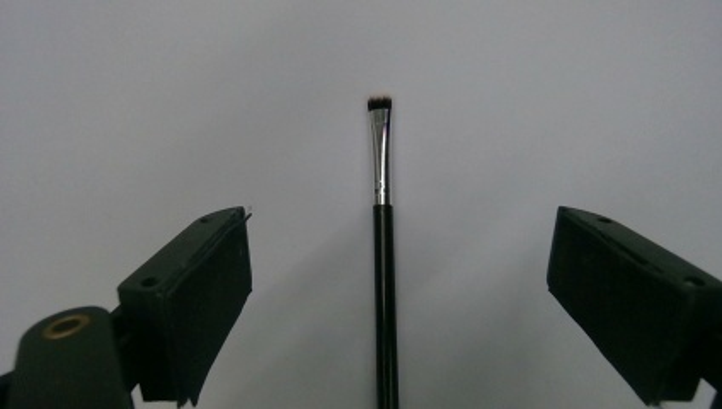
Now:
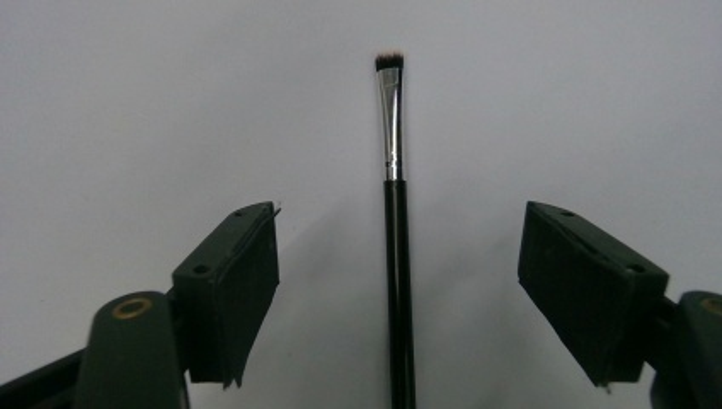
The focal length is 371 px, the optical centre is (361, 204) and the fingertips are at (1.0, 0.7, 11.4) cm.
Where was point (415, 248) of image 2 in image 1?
[400, 265]
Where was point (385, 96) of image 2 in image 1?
[376, 132]
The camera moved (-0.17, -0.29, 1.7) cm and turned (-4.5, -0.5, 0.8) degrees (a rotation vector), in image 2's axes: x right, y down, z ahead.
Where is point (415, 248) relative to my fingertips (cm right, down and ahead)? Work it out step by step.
Match in image 1: (400, 265)
Lens distortion: small, but the point shifts too little to triangulate reliably
Depth ≈ 12.3 cm
Right of the camera = (x - centre x) · depth / focal length = (415 - 361) · 12.3 / 371 = 1.8 cm
Down from the camera = (y - centre y) · depth / focal length = (248 - 204) · 12.3 / 371 = 1.5 cm
Offset = (right, down, depth) - fingertips = (1.8, 1.5, 12.3) - (1.0, 0.7, 11.4) = (0.8, 0.8, 0.9) cm
Between the fingers? maybe
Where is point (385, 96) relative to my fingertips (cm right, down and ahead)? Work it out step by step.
Match in image 1: (376, 132)
Lens distortion: small
With the camera's turn undone = (376, 132) rotated by (4.5, 0.5, -0.8) degrees = (378, 101)
Shift in x = 378 - 385 = -7 px, too small to triangulate
Depth ≈ 13.1 cm
Right of the camera = (x - centre x) · depth / focal length = (385 - 361) · 13.1 / 371 = 0.8 cm
Down from the camera = (y - centre y) · depth / focal length = (96 - 204) · 13.1 / 371 = -3.8 cm
Offset = (right, down, depth) - fingertips = (0.8, -3.8, 13.1) - (1.0, 0.7, 11.4) = (-0.2, -4.5, 1.7) cm
Between the fingers? no
